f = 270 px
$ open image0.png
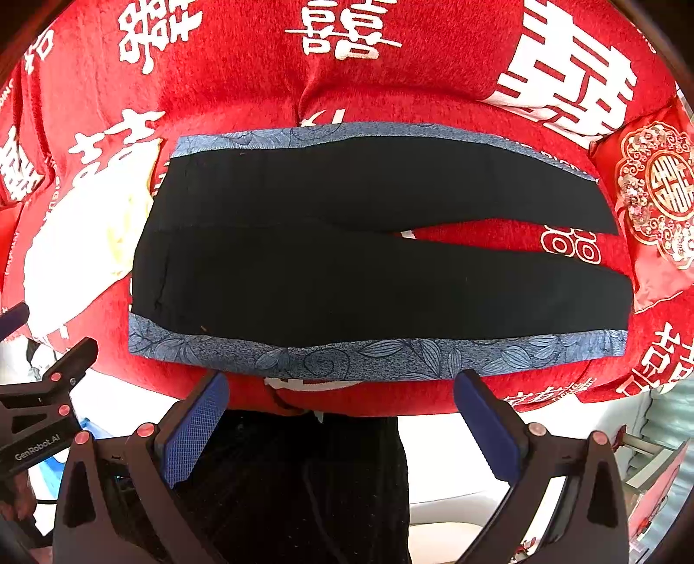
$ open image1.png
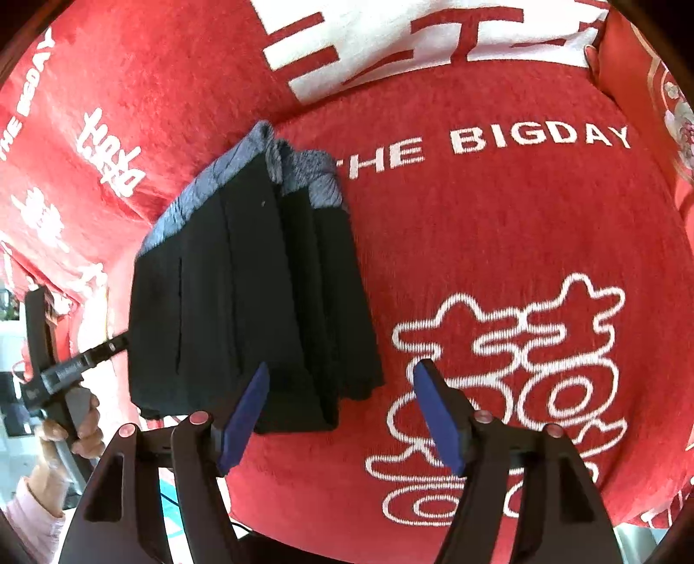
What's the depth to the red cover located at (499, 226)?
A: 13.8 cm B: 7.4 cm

A

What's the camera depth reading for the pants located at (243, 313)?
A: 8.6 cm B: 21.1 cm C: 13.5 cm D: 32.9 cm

C

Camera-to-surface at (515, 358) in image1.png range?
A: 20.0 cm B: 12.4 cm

B

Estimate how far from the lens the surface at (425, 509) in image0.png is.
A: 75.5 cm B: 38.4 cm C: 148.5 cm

A

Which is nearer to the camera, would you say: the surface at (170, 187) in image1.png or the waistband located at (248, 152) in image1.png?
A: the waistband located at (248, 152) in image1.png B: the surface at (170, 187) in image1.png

A

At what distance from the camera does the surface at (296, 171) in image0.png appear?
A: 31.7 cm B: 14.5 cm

A

